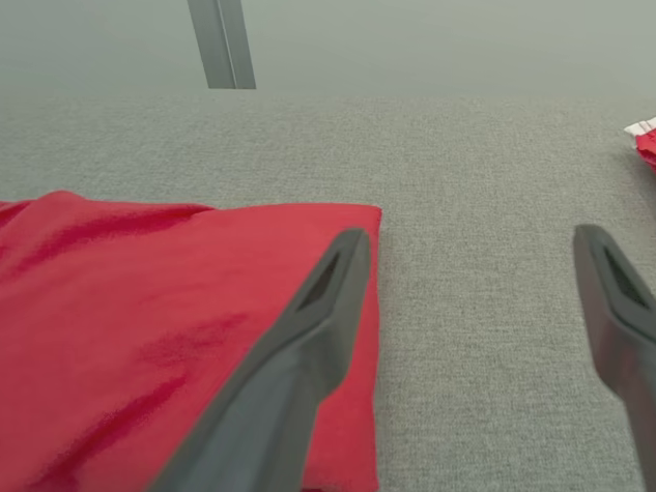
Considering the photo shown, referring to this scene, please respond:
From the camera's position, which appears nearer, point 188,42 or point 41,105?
point 41,105

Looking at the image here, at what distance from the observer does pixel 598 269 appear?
85 millimetres

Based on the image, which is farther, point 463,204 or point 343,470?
point 463,204

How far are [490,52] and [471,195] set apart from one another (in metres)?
0.487

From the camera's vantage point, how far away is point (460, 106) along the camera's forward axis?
0.441m

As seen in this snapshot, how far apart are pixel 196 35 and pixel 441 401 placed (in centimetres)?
72.4

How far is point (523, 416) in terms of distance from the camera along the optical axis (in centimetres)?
20.5

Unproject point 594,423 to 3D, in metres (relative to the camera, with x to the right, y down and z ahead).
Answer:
(0.108, 0.074, 0.198)

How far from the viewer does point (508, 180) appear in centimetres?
32.6

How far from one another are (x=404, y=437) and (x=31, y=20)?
34.21 inches

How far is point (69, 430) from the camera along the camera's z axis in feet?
0.654

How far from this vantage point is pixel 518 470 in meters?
0.191

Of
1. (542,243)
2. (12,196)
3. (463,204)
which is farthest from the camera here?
(12,196)

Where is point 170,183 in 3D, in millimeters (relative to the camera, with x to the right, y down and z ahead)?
(-96, -40, 354)

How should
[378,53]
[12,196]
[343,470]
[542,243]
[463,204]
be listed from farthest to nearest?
[378,53] > [12,196] > [463,204] > [542,243] > [343,470]

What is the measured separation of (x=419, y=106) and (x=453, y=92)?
35.3 cm

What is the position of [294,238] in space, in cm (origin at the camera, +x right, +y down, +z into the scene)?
(-1.5, -0.3, 25.9)

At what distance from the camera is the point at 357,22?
0.724 meters

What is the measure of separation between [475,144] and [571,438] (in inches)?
9.20

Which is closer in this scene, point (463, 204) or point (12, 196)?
point (463, 204)

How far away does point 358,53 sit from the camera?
2.469 feet

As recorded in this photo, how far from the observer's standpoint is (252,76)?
0.812 m

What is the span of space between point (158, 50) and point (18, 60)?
0.223m
